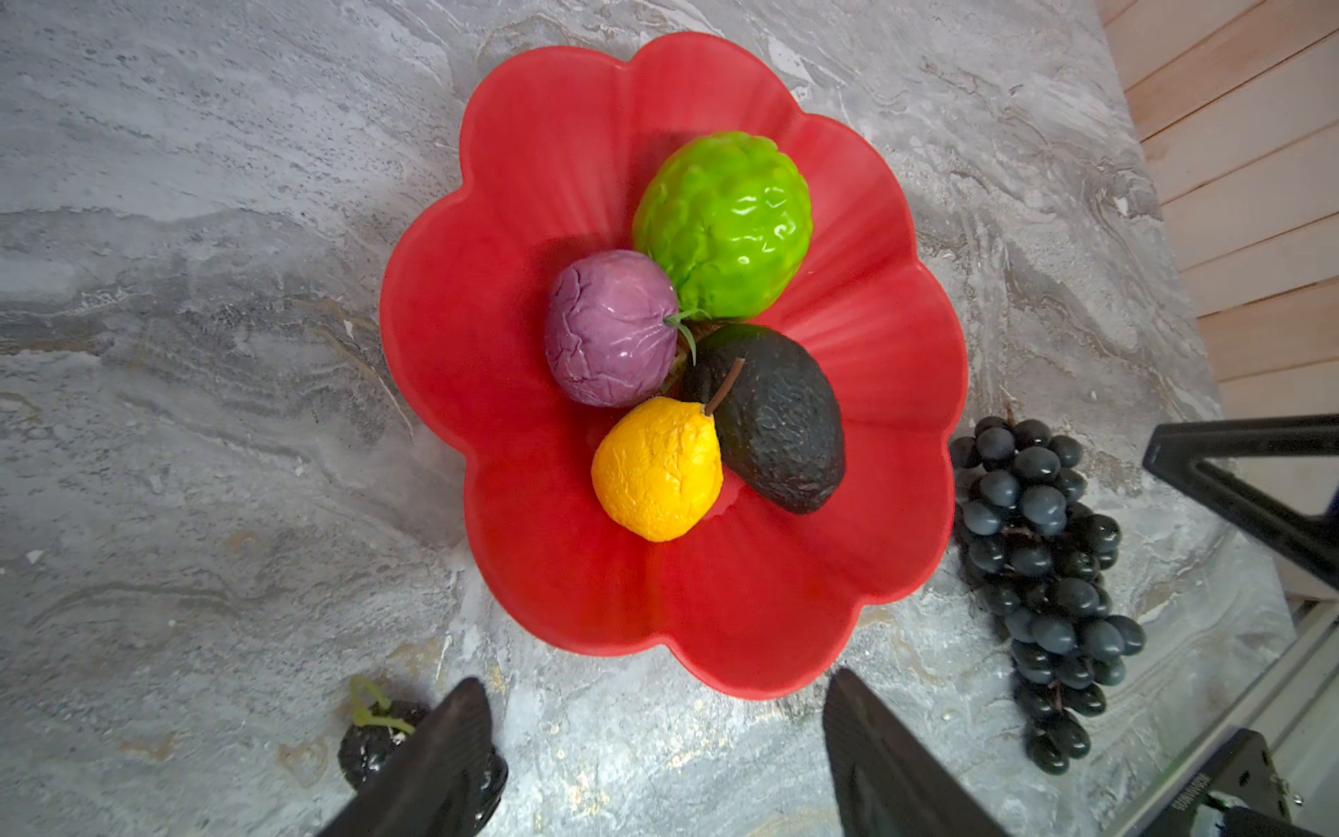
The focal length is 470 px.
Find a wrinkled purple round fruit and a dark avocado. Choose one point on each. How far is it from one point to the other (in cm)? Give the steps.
Wrinkled purple round fruit: at (611, 338), depth ≈ 16.8 cm
Dark avocado: at (778, 416), depth ≈ 18.7 cm
Difference in the image plane ≈ 7.0 cm
Depth difference = 18.7 - 16.8 = 1.9 cm
Distance = √(difference in the image plane² + depth difference²) = √(7.0² + 1.9²) = 7.3 cm
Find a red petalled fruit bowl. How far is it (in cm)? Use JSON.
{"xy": [750, 594], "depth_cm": 20.1}
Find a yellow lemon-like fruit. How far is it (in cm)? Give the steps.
Pixel: (657, 475)
Opposite edges: (612, 518), (713, 417)
Apparent span = √((713 - 612)² + (518 - 417)²) = 143 px
Actual span ≈ 5.3 cm
Distance from the camera = focal length · actual span / apparent span = 470 · 5.3 / 143 = 17.4 cm
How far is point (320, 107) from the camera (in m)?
0.196
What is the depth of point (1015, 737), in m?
0.279
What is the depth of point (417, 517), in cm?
18.5
